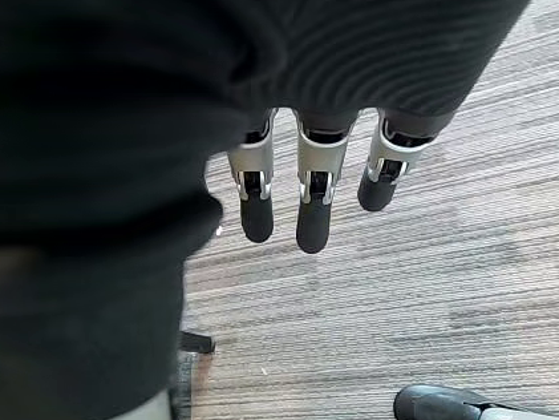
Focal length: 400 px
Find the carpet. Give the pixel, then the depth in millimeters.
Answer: (533, 250), 506 mm
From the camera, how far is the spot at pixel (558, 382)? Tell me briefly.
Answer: Estimated at 447 mm.
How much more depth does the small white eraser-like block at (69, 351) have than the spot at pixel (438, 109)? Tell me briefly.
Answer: No small white eraser-like block in view, so I can't say.
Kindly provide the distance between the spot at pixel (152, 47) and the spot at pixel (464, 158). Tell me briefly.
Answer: They're about 612 mm apart.
